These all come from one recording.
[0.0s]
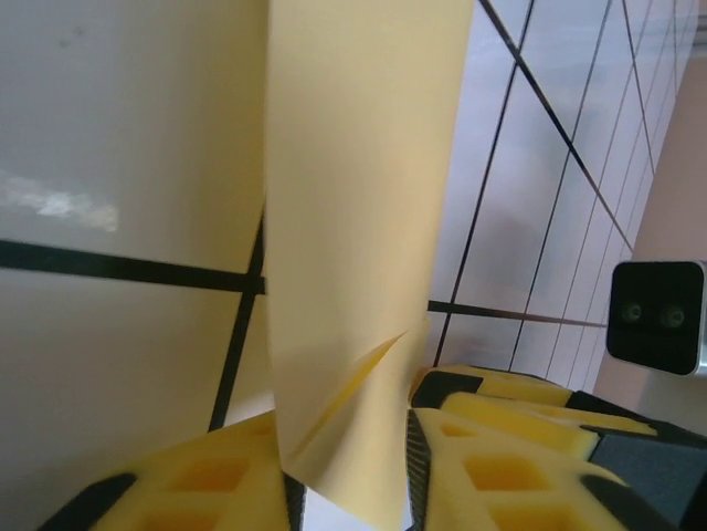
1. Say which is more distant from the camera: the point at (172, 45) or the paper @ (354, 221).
the paper @ (354, 221)
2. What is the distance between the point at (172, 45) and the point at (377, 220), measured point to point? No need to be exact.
about 6 centimeters
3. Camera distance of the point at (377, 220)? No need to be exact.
about 11 centimeters
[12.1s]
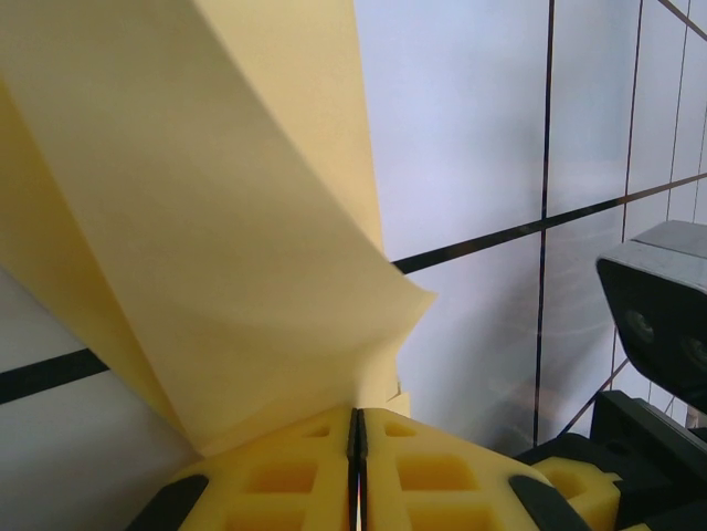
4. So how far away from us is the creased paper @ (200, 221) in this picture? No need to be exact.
about 6 centimeters
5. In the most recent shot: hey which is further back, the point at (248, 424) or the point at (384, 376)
the point at (384, 376)
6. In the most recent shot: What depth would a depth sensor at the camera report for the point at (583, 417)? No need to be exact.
about 22 centimeters
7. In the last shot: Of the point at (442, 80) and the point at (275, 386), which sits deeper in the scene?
the point at (442, 80)
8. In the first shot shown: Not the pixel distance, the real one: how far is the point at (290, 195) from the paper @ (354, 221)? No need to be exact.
about 2 centimeters
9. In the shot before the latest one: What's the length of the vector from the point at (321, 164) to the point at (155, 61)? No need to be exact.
about 4 centimeters
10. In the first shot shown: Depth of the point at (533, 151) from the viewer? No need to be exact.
about 20 centimeters
